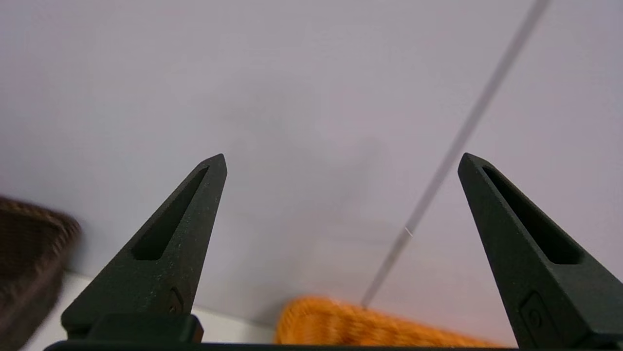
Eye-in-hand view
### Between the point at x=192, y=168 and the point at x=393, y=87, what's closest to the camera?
point at x=393, y=87

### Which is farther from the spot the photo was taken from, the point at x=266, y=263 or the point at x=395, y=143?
point at x=266, y=263

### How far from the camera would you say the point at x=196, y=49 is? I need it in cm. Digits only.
21.6

